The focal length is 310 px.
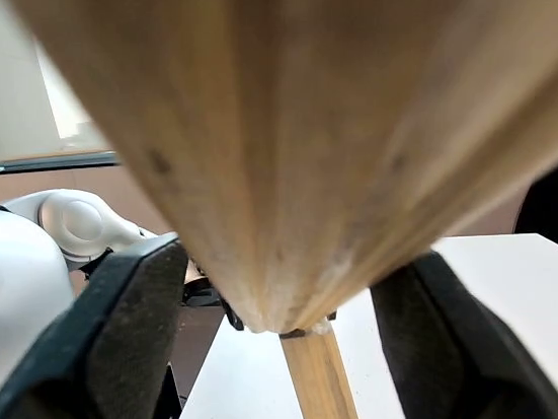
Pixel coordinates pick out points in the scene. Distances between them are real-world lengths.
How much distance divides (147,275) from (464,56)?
0.071 m

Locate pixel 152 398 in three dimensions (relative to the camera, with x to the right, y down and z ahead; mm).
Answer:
(-30, 44, 71)

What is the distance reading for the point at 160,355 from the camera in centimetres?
7.5

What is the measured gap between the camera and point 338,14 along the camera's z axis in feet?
0.116

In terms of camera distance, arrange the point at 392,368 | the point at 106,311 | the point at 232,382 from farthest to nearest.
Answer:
the point at 232,382 → the point at 392,368 → the point at 106,311

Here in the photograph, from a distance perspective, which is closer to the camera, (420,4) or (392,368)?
(420,4)

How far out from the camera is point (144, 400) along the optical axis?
67 millimetres

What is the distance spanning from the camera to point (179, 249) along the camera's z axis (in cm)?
8.8

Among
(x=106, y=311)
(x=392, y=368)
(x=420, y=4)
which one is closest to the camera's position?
(x=420, y=4)

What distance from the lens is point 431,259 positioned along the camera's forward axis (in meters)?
0.070

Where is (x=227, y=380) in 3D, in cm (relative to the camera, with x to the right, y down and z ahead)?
(-7.4, 24.6, 43.6)

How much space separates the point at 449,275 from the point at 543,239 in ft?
2.960

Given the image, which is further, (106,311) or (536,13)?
(106,311)

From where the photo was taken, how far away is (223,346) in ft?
1.651

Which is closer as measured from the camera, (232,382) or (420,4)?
(420,4)

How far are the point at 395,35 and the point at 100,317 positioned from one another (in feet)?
0.212

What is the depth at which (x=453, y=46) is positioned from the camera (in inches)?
1.55

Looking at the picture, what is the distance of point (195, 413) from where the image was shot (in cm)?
39.1

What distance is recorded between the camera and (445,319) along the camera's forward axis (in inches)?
2.25

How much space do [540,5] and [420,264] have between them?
1.93 inches

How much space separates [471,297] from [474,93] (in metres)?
0.039

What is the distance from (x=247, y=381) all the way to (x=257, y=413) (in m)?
0.053

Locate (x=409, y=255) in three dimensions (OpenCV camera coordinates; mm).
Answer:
(29, 10, 67)
